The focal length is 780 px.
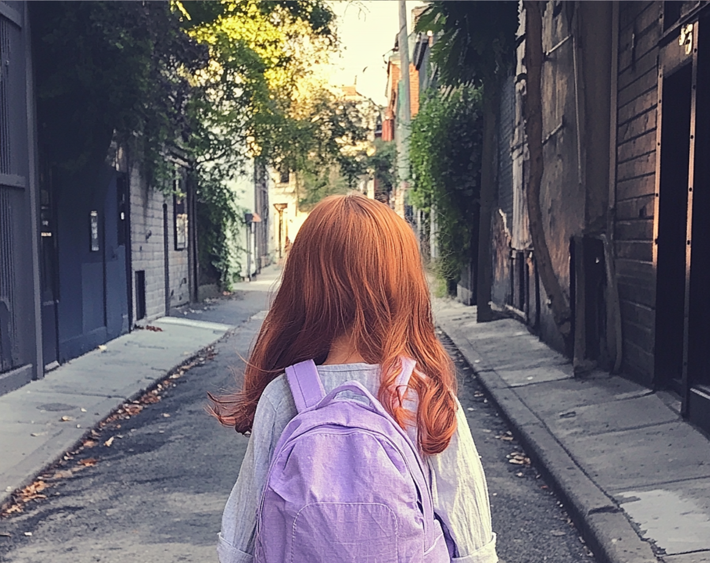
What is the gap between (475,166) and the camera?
16438 mm

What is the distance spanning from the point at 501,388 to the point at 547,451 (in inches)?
101

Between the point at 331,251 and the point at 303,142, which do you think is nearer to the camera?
the point at 331,251

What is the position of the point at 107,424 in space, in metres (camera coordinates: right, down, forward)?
(-2.28, 1.32, 7.20)

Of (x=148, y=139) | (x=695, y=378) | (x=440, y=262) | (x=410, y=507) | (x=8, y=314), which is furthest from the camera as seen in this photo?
(x=440, y=262)

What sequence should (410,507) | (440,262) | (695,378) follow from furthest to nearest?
(440,262)
(695,378)
(410,507)

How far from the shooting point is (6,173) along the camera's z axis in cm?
815

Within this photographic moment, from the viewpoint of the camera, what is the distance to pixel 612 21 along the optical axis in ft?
26.5

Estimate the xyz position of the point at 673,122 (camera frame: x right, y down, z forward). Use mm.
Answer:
(2663, -1330, 6520)

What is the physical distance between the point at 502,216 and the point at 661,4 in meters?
8.94

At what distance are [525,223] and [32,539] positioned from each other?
977 cm

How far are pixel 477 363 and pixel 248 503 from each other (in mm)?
8347

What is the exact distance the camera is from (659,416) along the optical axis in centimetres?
597

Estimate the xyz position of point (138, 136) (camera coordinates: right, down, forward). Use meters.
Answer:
(-2.99, -2.00, 10.79)

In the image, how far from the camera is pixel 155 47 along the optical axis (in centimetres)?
1047

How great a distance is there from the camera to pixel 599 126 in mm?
8164

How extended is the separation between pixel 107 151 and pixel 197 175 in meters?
8.52

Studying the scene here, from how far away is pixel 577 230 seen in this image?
29.5 ft

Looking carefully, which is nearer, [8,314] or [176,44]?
[8,314]

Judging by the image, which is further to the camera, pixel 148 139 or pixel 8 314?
pixel 148 139

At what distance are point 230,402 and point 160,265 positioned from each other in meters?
14.2

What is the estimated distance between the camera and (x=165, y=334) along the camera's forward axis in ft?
43.5

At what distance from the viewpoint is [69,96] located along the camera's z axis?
369 inches
